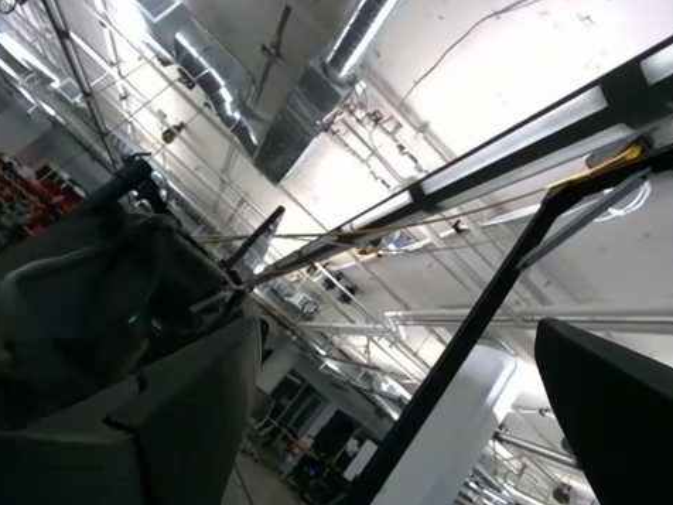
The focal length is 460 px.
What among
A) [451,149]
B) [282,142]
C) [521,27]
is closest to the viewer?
[521,27]

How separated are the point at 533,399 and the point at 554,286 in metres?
1.566

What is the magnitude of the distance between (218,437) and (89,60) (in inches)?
209.25

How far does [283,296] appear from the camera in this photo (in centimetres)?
523.4

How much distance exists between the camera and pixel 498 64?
2.008 meters

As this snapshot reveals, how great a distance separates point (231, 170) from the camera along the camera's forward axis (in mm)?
4601

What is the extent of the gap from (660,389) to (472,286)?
11.891 ft

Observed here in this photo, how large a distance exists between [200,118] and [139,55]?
0.674 meters

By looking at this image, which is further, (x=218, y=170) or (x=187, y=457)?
(x=218, y=170)

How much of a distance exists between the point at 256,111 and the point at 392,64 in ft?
4.744

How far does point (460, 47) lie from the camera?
82.14 inches

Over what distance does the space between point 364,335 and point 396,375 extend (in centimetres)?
55.6

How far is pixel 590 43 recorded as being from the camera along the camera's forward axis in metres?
1.688

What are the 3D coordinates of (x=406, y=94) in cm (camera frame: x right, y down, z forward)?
(38.7, -87.0, 250.8)

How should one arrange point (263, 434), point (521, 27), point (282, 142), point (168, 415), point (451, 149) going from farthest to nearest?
1. point (263, 434)
2. point (282, 142)
3. point (451, 149)
4. point (521, 27)
5. point (168, 415)

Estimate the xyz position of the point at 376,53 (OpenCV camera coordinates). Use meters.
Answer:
(0.218, -1.065, 2.444)

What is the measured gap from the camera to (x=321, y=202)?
3988 mm

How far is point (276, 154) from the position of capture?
10.877 feet

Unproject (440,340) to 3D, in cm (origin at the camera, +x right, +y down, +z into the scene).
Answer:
(106.1, 89.2, 460.5)

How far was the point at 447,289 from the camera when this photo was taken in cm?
387.0

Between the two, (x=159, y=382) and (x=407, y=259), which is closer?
(x=159, y=382)

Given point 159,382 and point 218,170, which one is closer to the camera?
point 159,382

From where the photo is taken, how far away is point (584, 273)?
2672 mm
